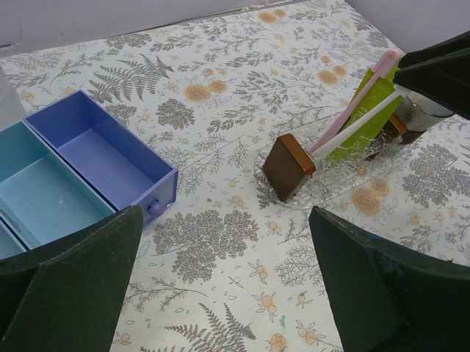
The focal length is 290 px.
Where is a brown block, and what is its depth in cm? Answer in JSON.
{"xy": [288, 168], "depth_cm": 35.6}
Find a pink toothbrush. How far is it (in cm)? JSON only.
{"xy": [392, 55], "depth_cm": 28.1}
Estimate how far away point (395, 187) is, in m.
0.447
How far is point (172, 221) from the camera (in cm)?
36.0
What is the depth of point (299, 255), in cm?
36.6
